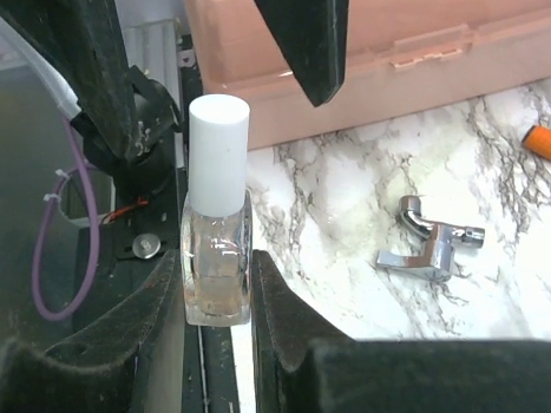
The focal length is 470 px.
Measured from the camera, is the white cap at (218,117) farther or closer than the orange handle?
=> closer
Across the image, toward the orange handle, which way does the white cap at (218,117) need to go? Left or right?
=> right
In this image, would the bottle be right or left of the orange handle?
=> left
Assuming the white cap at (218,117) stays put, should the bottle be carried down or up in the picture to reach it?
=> up
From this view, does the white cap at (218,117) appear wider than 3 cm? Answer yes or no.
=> no
